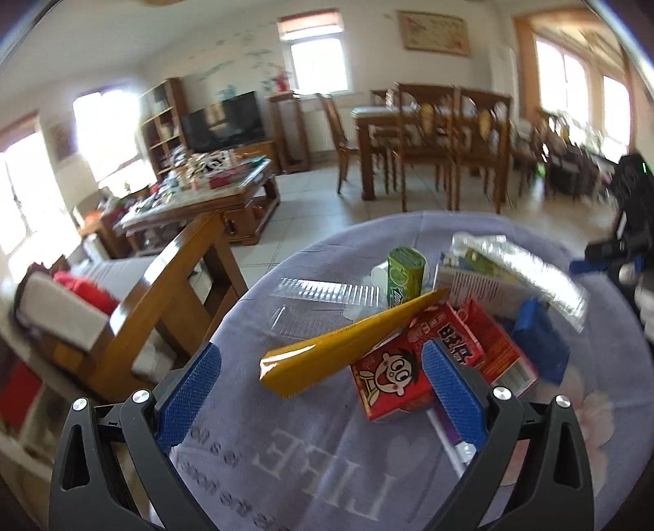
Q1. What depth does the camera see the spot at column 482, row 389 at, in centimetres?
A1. Around 6.6 centimetres.

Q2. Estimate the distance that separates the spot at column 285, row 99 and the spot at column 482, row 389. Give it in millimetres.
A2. Around 3442 millimetres.

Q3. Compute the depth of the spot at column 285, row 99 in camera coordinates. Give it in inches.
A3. Around 103.3 inches.

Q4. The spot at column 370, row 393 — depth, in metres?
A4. Around 0.147 metres.

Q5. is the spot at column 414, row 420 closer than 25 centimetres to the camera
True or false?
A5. True.

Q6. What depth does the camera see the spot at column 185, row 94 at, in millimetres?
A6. Around 2900 millimetres.

